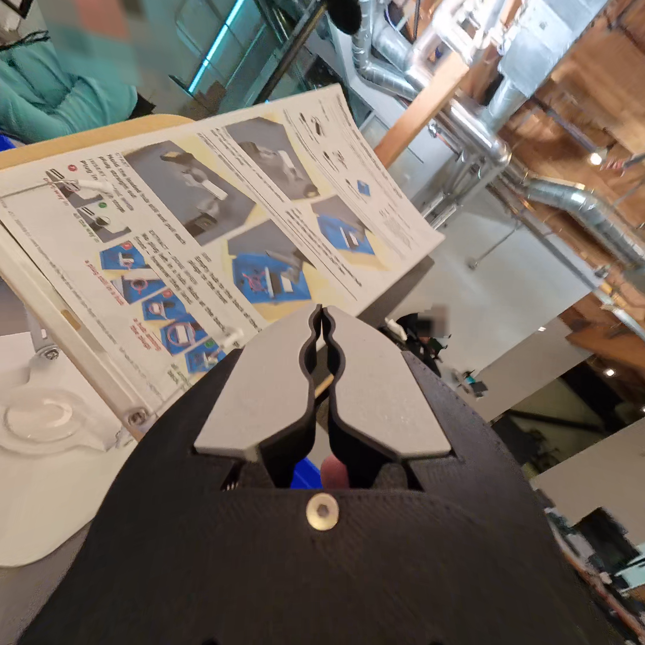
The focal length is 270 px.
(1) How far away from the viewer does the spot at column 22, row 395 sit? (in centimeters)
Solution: 27.9
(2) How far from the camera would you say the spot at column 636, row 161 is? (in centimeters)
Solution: 192.6
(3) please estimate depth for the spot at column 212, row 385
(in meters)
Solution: 0.081
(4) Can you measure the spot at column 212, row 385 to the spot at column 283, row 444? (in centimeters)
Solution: 2.9
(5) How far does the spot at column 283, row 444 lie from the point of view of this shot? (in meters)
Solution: 0.068
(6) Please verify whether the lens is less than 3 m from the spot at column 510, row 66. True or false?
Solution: true
